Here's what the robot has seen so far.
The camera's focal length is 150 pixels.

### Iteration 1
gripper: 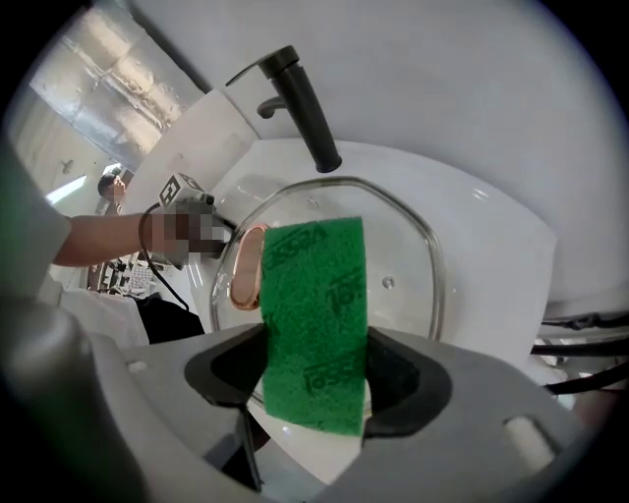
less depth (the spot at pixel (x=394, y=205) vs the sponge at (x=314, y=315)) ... sponge at (x=314, y=315)
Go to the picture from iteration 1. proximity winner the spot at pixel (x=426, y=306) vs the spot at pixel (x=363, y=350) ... spot at pixel (x=363, y=350)

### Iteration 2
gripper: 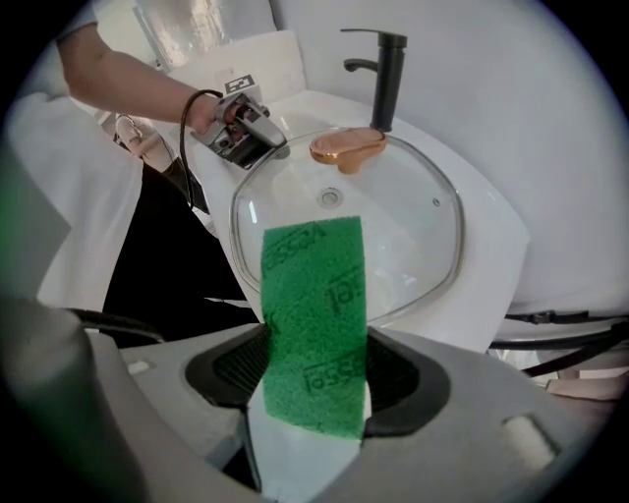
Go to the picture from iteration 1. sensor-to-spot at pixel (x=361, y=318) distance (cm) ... 7.9
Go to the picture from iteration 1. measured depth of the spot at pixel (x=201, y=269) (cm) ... 26.9

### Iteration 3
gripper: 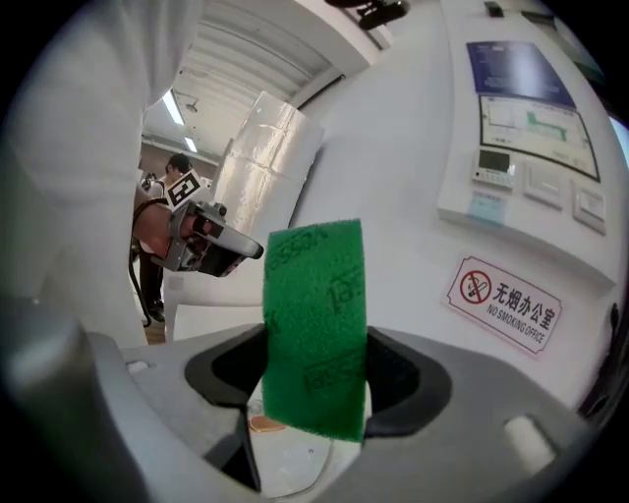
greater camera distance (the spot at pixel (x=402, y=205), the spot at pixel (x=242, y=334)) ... spot at pixel (x=402, y=205)
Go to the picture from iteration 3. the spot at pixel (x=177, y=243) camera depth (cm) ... 17.9
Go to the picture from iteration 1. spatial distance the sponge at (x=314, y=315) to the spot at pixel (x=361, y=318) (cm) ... 2.7
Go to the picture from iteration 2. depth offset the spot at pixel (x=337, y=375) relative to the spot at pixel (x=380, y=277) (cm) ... -15.5
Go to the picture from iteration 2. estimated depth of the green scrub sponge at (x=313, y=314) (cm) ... 10.1
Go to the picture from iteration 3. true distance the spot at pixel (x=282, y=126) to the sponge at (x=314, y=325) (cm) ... 77.7
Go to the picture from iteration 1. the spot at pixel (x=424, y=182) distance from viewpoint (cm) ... 15.5
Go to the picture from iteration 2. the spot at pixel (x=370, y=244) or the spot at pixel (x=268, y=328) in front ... spot at pixel (x=268, y=328)
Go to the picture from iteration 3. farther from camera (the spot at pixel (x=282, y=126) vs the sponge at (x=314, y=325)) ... spot at pixel (x=282, y=126)
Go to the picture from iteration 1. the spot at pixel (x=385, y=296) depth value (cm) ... 14.3
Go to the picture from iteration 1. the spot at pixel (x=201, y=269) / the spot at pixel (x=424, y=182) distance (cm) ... 41.6
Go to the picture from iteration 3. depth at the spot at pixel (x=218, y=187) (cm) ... 50.7
